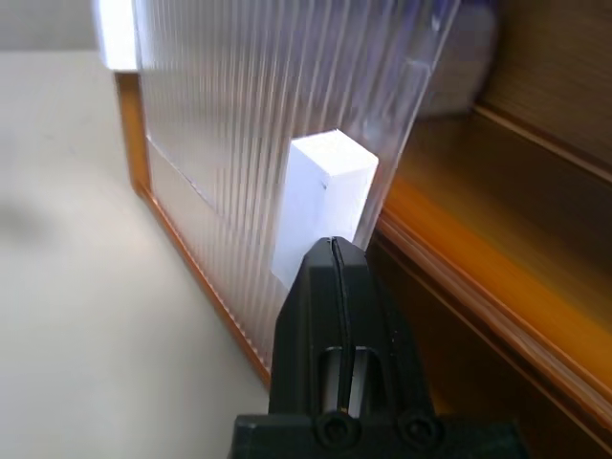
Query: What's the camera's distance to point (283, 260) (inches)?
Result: 4.8
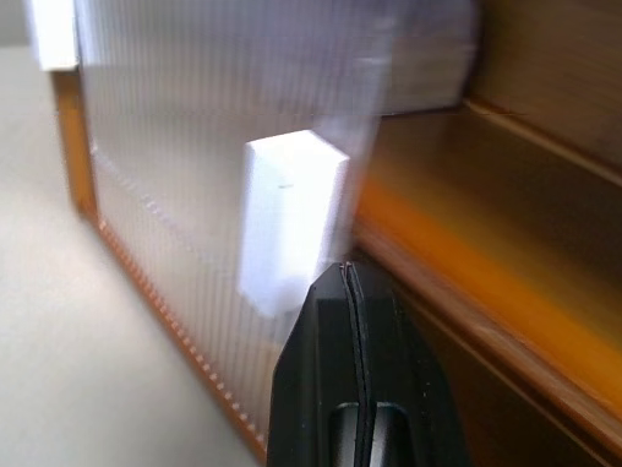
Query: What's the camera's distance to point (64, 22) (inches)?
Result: 10.7
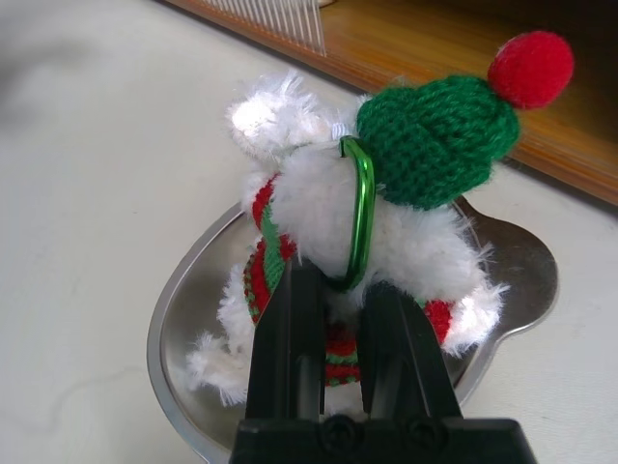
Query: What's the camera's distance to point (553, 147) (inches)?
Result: 7.9
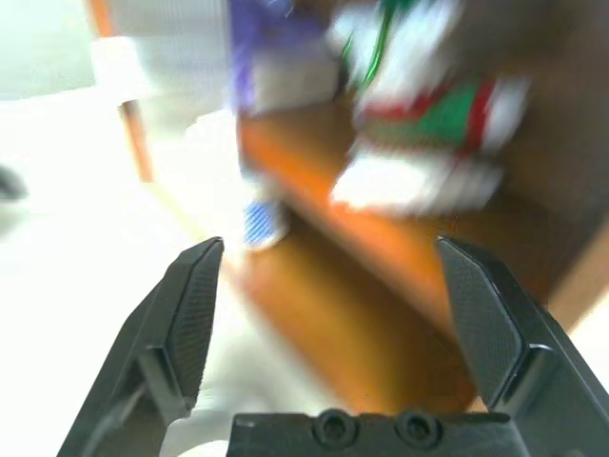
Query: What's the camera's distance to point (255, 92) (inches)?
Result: 13.0
